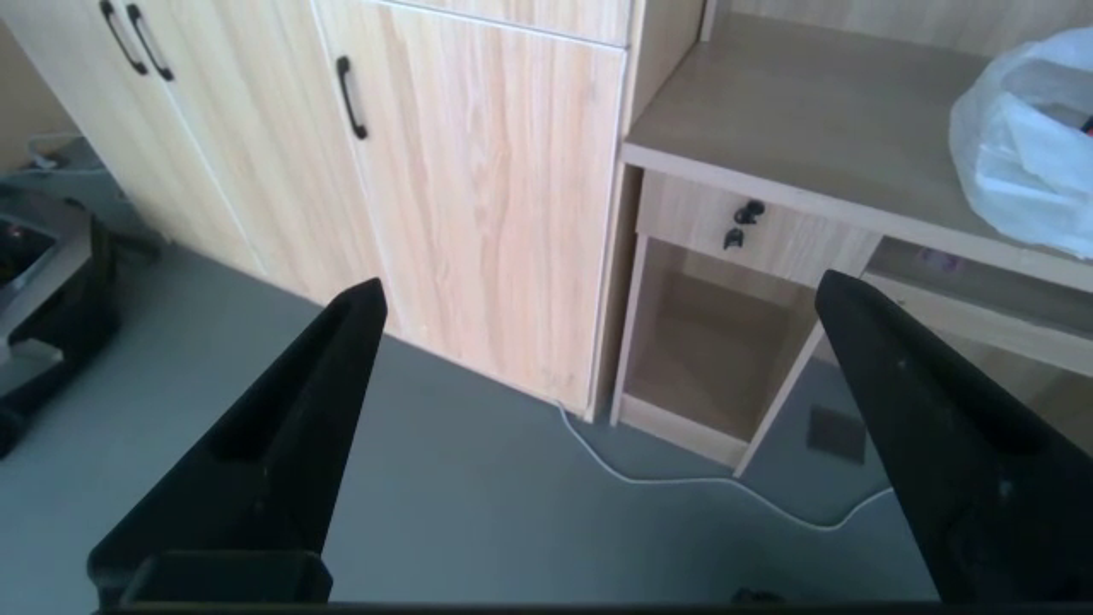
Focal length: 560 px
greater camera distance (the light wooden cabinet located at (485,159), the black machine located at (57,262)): the black machine
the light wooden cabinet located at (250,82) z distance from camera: 35 in
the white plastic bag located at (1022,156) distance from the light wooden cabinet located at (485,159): 24 in
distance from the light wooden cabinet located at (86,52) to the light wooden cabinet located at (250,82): 16 in
